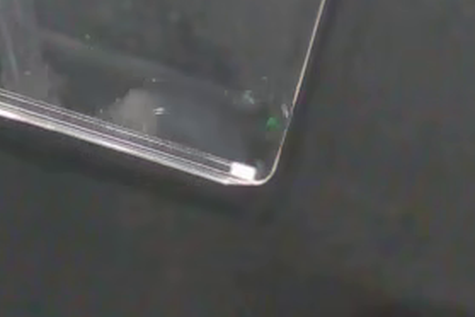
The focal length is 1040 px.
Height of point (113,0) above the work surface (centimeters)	0.0
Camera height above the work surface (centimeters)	29.9
